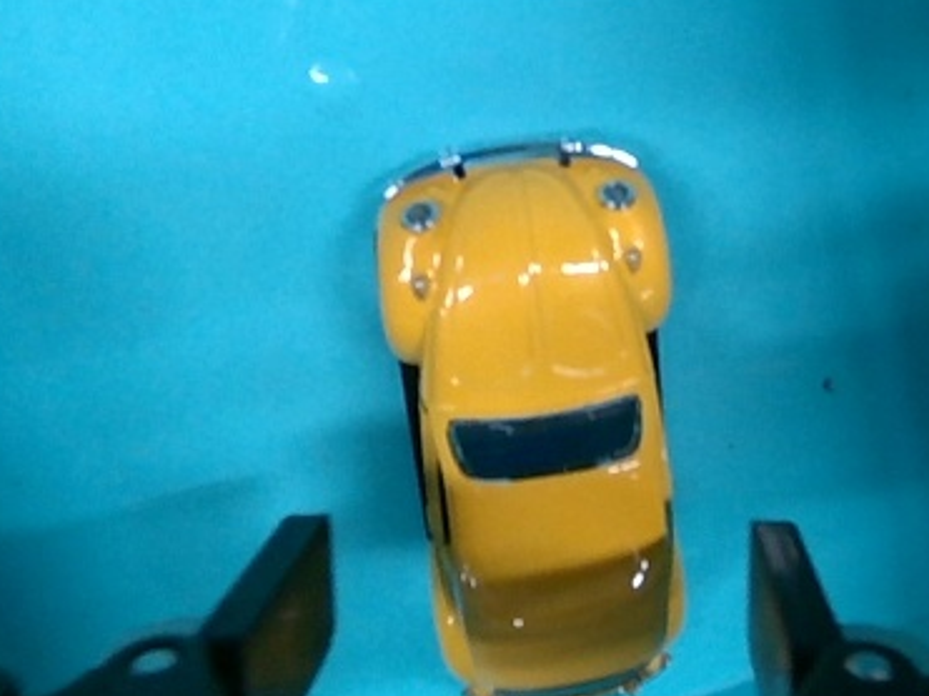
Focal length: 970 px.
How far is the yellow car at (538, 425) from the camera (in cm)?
15.7
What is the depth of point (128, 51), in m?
0.16
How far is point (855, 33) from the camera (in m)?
0.18
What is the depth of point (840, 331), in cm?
19.6
